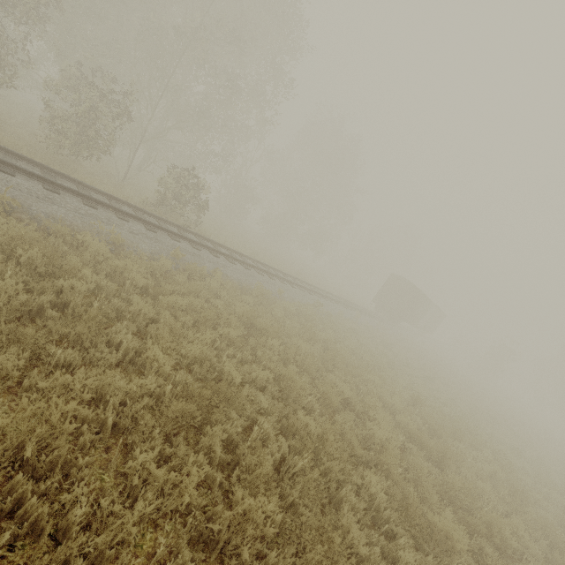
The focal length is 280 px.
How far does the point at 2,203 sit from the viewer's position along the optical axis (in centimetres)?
651

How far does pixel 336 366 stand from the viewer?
10148 millimetres

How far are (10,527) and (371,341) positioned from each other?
18052 mm

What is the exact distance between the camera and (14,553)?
7.79 ft

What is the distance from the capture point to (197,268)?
32.8ft

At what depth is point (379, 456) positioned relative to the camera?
5.90m

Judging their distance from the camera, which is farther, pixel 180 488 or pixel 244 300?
pixel 244 300

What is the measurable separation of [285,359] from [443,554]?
502 centimetres

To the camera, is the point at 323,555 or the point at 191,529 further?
the point at 323,555

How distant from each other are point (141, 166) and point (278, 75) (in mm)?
12792

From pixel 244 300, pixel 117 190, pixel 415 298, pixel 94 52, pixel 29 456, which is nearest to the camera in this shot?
pixel 29 456

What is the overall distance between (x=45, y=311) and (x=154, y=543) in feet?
12.6

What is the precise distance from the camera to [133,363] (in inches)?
194

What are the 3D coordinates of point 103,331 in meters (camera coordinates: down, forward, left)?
(0.81, 4.66, 2.95)

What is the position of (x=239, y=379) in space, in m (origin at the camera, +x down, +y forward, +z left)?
(1.89, 5.51, 0.84)

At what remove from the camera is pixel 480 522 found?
231 inches

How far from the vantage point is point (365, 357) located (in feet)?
44.1

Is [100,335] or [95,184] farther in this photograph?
[95,184]

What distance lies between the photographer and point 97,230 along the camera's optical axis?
26.5 ft

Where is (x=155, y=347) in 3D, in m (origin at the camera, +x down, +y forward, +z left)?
(1.13, 4.91, 2.20)

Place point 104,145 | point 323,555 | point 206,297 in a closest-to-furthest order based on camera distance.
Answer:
point 323,555, point 206,297, point 104,145
